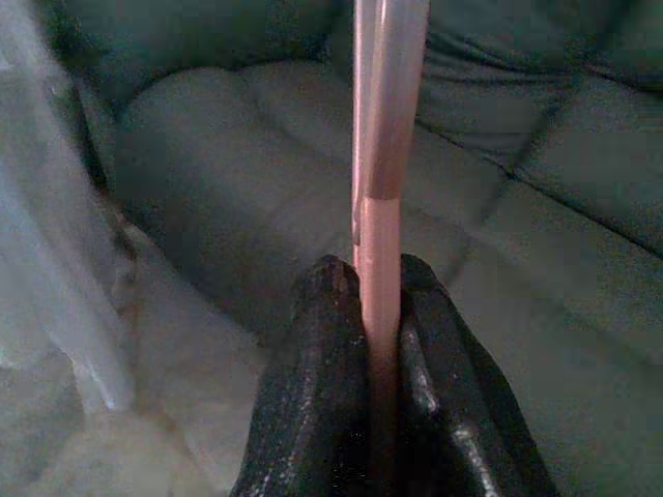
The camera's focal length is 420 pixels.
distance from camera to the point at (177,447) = 71.1 cm
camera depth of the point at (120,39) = 56.6 cm
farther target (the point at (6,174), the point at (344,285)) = The point at (6,174)
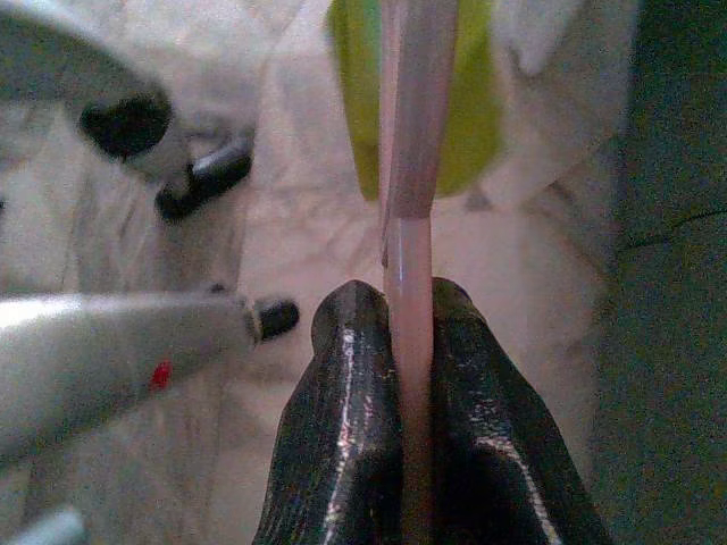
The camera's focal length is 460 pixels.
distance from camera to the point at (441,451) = 6.3 cm
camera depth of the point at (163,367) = 31.5 cm
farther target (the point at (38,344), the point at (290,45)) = The point at (290,45)
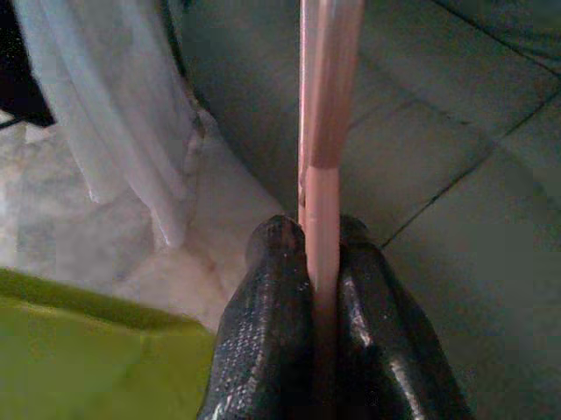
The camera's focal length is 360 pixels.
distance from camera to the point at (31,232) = 80.3 cm
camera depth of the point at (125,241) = 81.1 cm
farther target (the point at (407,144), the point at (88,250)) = The point at (88,250)
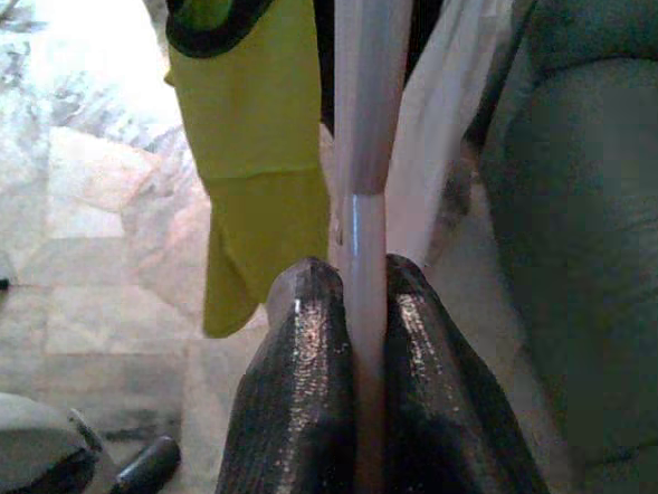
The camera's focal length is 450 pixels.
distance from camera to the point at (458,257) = 98.3 cm
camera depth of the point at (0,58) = 125.7 cm
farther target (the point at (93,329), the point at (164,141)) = The point at (164,141)
